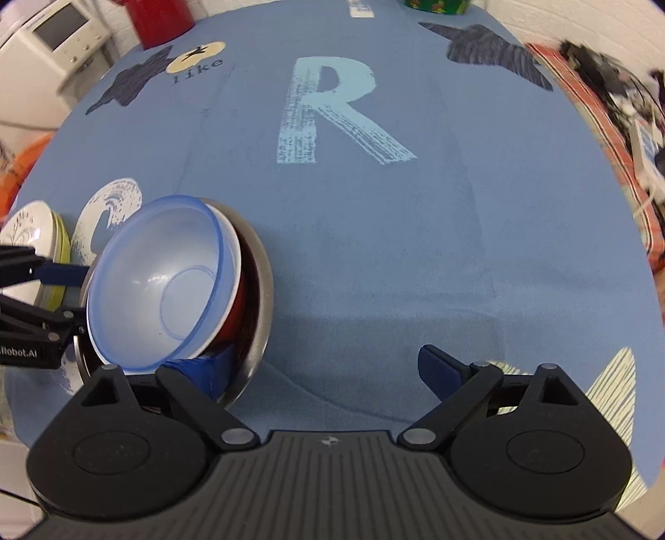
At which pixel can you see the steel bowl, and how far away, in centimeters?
(260, 290), 12.7 centimeters

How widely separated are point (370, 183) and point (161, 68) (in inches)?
18.09

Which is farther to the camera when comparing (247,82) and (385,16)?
(385,16)

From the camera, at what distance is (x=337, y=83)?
0.948 ft

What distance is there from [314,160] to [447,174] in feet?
0.350

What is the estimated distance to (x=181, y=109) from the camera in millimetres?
305

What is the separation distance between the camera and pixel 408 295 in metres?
0.186

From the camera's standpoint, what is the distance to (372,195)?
0.220m

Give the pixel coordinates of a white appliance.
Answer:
[54,33]

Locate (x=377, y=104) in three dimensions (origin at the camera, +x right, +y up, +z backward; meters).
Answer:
(0.044, 0.162, -0.267)

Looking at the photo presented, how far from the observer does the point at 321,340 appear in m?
0.179

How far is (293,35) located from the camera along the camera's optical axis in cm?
36.7

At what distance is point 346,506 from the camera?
0.039 meters

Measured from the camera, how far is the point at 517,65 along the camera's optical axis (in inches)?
11.95

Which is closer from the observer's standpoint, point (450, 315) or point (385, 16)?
point (450, 315)

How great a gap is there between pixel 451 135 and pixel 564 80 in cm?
50.9

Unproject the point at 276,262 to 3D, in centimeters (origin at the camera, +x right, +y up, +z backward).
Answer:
(-3.7, 0.6, -20.4)

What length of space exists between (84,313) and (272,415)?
0.132 meters

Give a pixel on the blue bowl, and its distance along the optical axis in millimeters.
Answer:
(162,283), 158 millimeters

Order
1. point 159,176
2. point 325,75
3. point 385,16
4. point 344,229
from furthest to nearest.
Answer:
point 385,16
point 325,75
point 159,176
point 344,229
